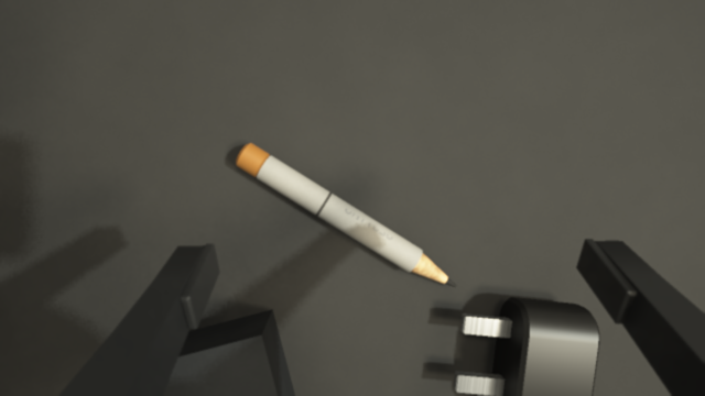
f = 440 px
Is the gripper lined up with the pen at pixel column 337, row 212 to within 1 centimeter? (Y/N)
N.

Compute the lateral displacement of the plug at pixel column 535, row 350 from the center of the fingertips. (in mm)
Just about 53 millimeters to the right.

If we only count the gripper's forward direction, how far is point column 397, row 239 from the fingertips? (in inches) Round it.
I'd say 2 inches.

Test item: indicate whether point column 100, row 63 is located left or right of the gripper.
Confirmed: left.

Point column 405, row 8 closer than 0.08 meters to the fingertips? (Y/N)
N.

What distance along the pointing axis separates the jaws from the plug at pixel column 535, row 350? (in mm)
Roughly 25 millimeters.

